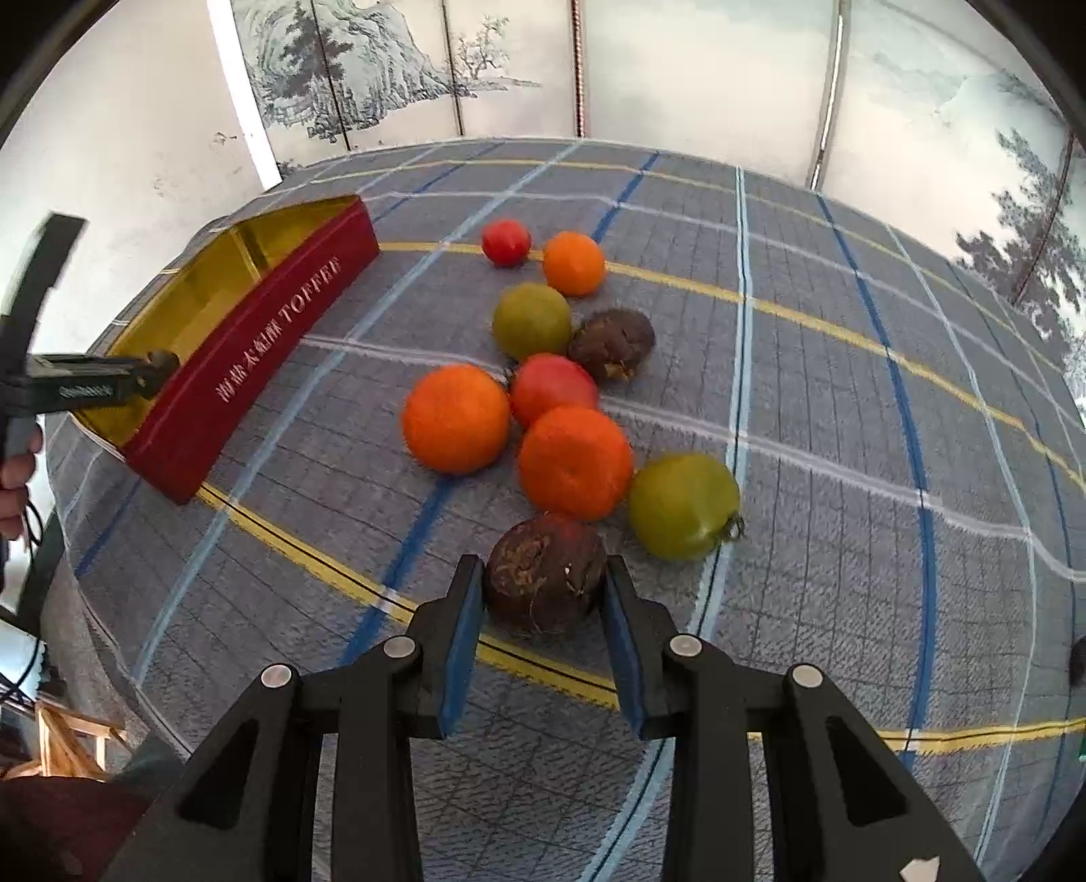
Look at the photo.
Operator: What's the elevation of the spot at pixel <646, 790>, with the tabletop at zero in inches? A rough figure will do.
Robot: 0 in
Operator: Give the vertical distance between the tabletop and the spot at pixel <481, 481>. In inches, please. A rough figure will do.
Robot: 0 in
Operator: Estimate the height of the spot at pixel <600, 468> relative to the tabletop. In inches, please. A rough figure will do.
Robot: 1 in
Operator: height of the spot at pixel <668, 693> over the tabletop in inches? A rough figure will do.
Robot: 2 in
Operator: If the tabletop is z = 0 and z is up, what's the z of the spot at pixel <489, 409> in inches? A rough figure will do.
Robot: 1 in
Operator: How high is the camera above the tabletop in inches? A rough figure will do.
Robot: 5 in
